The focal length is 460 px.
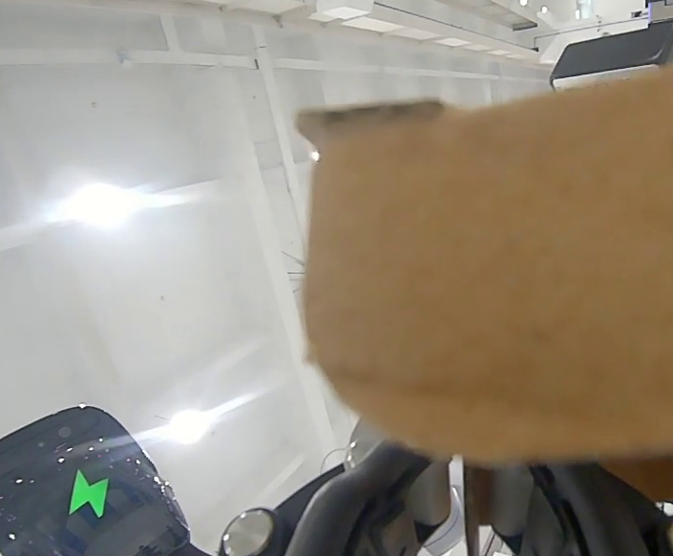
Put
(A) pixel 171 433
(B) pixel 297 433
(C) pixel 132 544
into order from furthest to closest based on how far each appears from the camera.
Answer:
1. (B) pixel 297 433
2. (A) pixel 171 433
3. (C) pixel 132 544

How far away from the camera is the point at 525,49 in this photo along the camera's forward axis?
634.7 centimetres

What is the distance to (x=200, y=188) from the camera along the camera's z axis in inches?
175.41

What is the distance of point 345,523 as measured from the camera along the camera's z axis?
72mm

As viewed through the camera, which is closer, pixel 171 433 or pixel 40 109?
pixel 40 109

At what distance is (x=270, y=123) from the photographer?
15.795 feet

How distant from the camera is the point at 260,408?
480.9cm

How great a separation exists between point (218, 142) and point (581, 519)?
477.2cm

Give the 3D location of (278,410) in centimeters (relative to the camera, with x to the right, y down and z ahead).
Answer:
(-55.0, 135.8, 490.3)

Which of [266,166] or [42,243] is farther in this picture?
[266,166]

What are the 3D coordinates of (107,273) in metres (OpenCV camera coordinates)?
(-1.766, -0.031, 4.110)

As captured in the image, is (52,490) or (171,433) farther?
(171,433)

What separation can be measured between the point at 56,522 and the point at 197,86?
175.35 inches

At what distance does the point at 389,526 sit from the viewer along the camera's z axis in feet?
0.257

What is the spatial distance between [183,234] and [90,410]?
400.2cm

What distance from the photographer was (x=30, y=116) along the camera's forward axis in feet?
12.322

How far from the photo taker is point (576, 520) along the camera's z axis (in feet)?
0.207

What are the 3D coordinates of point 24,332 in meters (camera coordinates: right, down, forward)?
(-2.234, 0.403, 3.825)

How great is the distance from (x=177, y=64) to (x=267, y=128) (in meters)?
0.912

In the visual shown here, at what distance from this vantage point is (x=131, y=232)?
4.185 meters

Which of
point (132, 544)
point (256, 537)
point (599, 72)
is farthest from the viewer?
point (132, 544)

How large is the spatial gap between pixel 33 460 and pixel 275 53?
484.5 cm

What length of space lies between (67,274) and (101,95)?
55.23 inches
